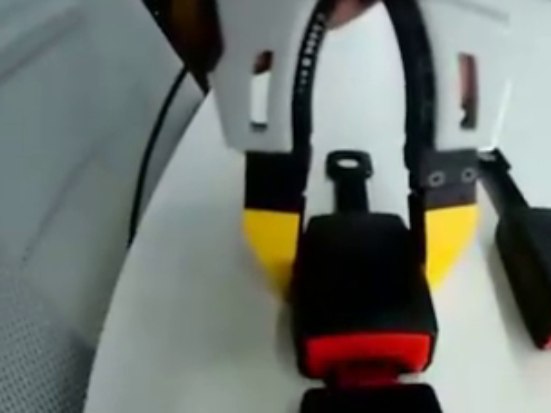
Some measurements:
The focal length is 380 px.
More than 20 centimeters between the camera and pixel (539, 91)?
yep

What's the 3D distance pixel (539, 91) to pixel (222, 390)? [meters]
0.407

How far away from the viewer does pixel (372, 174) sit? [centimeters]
22.5

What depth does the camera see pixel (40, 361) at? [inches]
6.0

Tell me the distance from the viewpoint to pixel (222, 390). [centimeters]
13.7

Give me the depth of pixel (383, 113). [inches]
11.3

